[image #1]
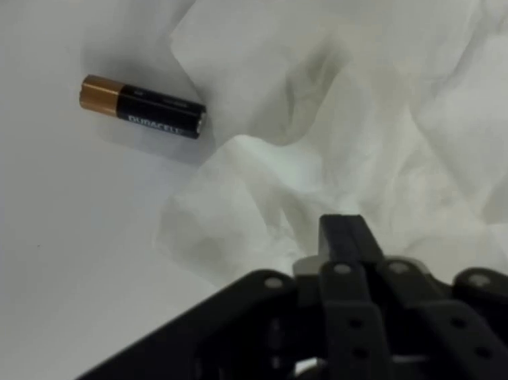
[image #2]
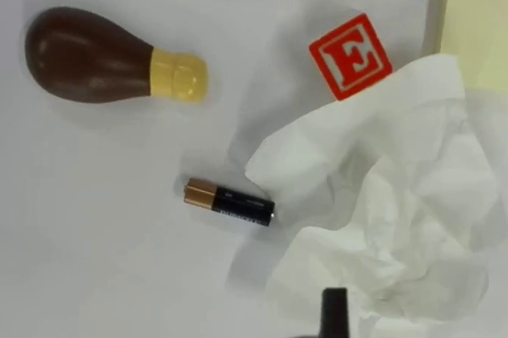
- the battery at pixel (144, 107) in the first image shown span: 4.8cm
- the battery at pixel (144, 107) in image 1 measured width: 1.4cm
